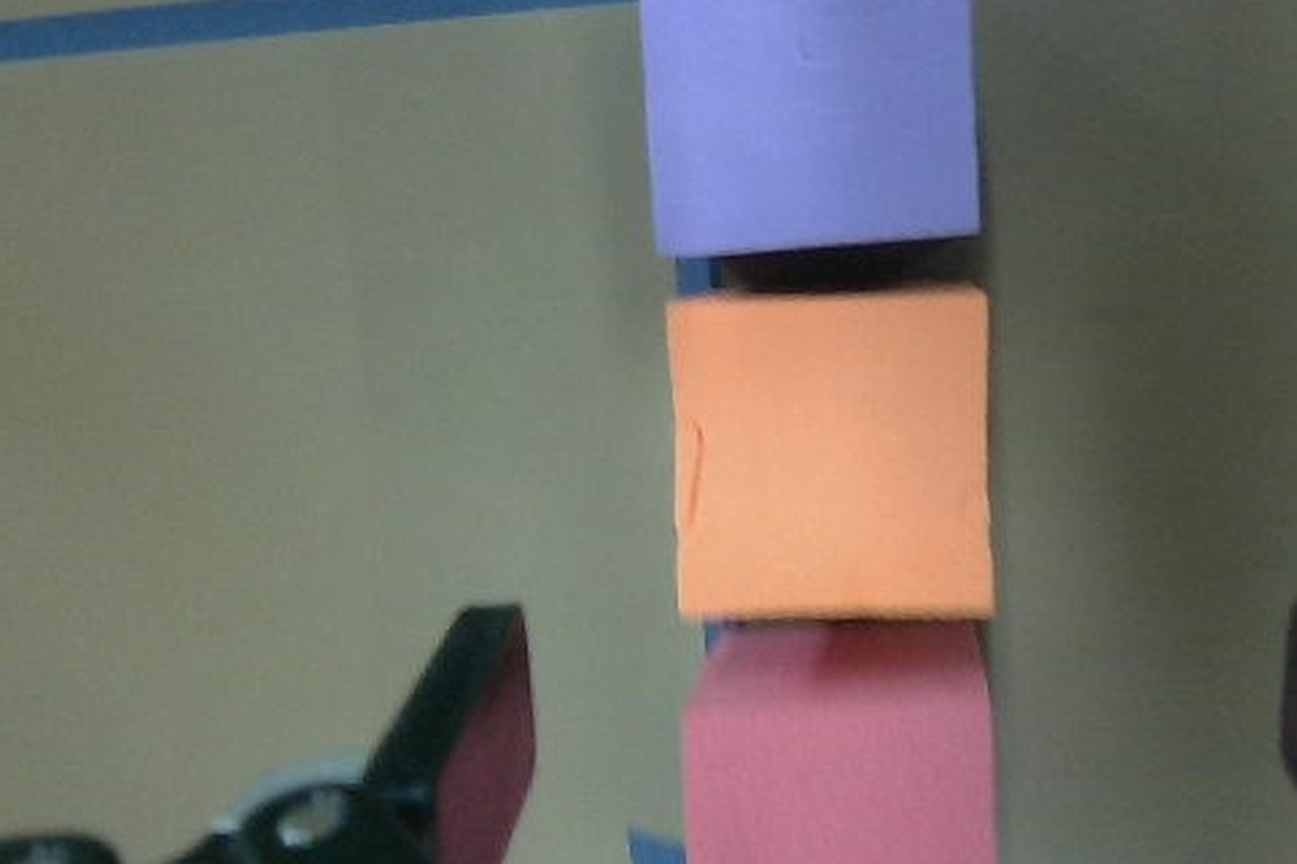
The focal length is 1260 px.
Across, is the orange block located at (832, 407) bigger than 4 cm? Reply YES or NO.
YES.
